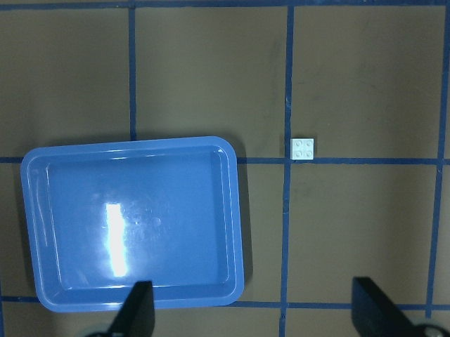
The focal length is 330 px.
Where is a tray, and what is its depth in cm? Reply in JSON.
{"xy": [133, 224], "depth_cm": 53.8}
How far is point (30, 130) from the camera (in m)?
0.53
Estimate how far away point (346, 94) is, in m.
0.51
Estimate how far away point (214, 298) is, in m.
0.52
